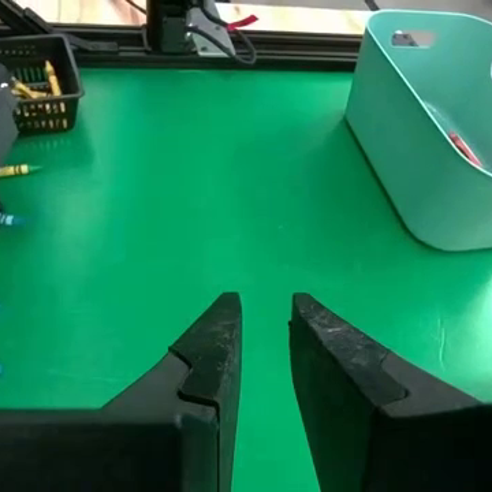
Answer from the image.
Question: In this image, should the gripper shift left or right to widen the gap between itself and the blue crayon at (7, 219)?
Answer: right

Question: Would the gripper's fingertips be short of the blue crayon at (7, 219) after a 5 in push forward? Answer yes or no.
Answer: yes

